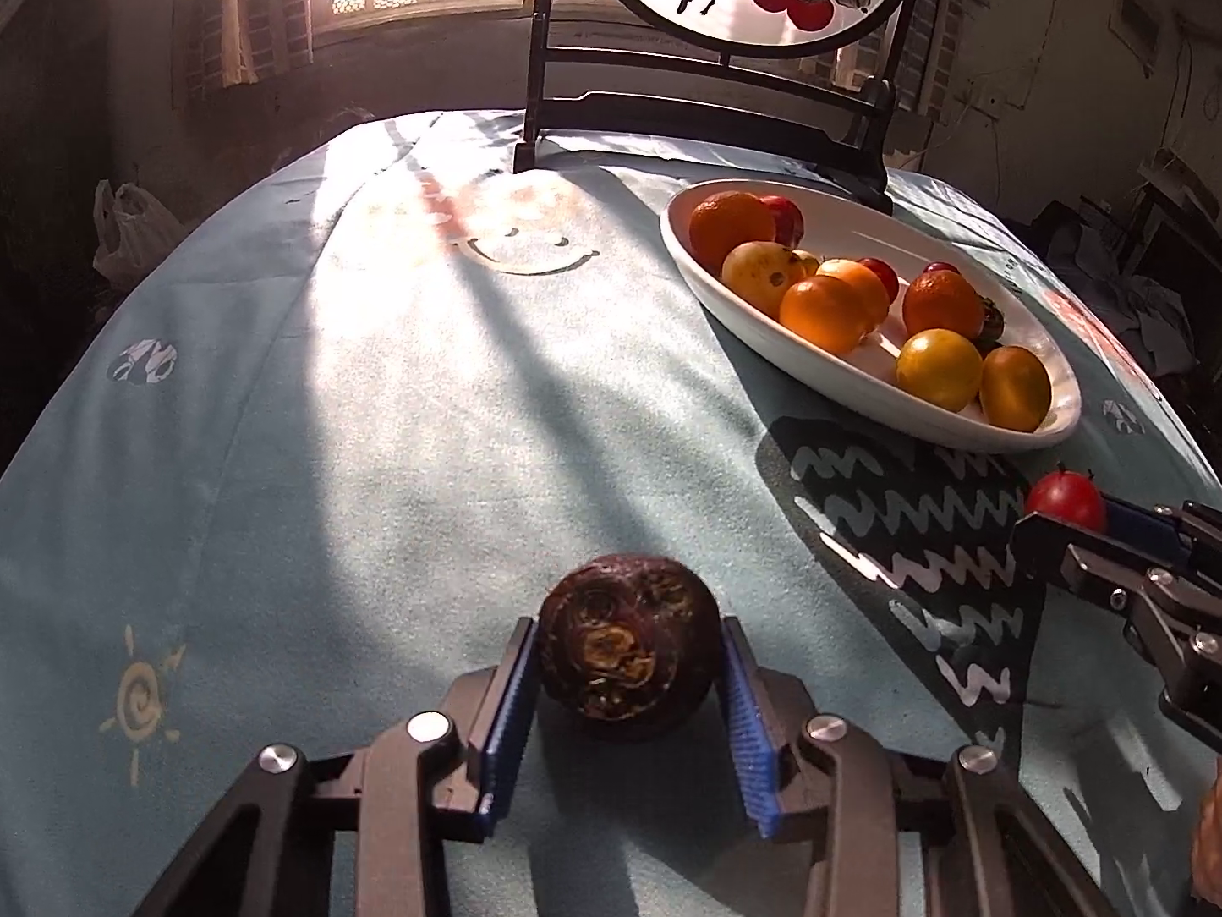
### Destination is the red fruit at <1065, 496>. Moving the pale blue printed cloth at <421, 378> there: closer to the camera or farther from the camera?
Closer.

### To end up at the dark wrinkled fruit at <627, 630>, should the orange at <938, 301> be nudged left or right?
Left.

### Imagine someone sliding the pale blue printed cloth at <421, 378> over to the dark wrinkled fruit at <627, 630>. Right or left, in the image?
Right.

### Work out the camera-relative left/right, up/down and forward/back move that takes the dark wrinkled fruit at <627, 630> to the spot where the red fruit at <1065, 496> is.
Right by 12.5 centimeters / up by 2.8 centimeters / forward by 0.1 centimeters.

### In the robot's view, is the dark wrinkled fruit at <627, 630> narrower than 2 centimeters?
Nope.

